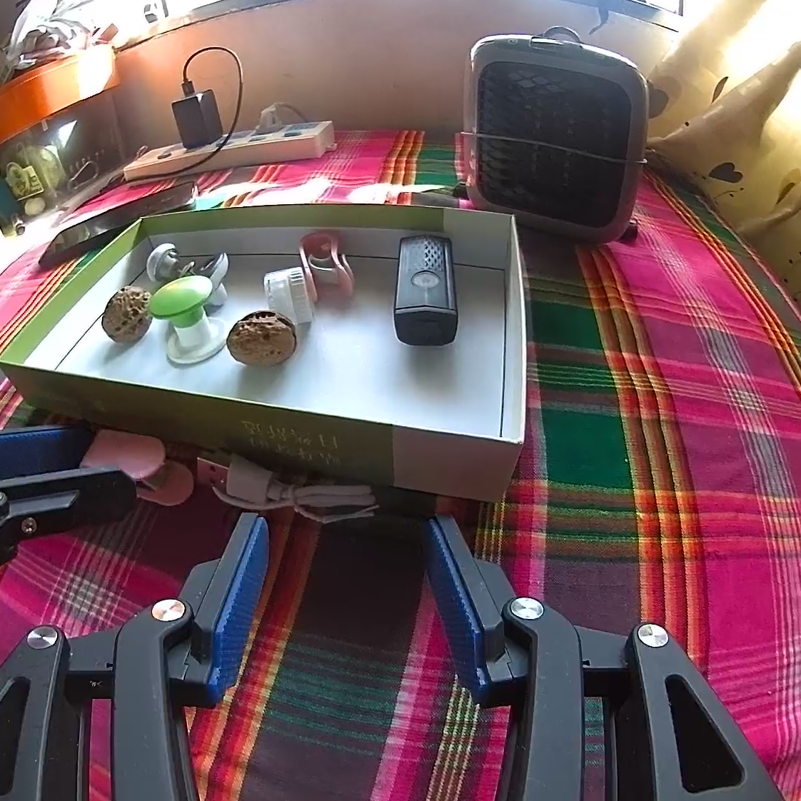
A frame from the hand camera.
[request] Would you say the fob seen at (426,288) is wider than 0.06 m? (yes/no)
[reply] No
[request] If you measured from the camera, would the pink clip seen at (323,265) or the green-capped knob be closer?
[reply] The green-capped knob
